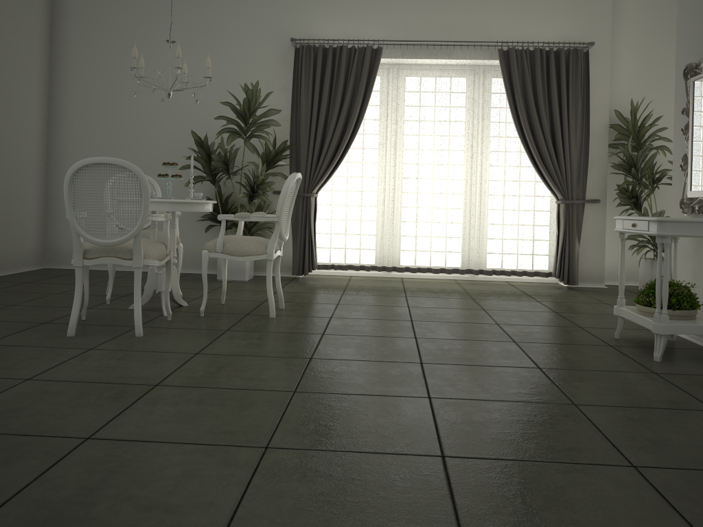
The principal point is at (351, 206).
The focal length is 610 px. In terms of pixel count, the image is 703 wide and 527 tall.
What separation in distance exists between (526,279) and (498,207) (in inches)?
37.2

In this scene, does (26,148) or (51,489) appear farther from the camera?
(26,148)

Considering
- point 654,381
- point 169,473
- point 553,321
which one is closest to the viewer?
point 169,473

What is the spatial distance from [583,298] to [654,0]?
12.1 feet

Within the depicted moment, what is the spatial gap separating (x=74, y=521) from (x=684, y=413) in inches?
90.2

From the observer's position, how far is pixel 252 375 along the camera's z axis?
9.46 feet

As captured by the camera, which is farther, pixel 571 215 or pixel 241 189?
pixel 241 189

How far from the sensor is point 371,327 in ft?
13.5

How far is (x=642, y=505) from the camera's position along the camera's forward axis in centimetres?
170

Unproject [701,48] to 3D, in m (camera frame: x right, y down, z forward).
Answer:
(2.30, -1.04, 3.98)

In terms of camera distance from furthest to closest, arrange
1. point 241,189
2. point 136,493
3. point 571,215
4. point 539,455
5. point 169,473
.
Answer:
point 241,189 → point 571,215 → point 539,455 → point 169,473 → point 136,493

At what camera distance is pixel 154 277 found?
178 inches

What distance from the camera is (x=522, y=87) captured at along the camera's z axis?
6.59 metres

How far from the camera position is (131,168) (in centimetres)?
351

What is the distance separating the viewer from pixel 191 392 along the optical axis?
2.60m

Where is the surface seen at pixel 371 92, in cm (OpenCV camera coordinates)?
(21, -124, 662)

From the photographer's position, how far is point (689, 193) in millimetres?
3947

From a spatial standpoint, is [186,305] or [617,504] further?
[186,305]

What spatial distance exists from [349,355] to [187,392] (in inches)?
39.6

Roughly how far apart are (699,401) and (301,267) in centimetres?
447

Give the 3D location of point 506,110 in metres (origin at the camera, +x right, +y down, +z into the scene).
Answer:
(1.72, -1.06, 6.71)

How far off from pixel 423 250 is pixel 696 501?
5.05 m

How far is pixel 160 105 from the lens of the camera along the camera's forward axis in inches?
275
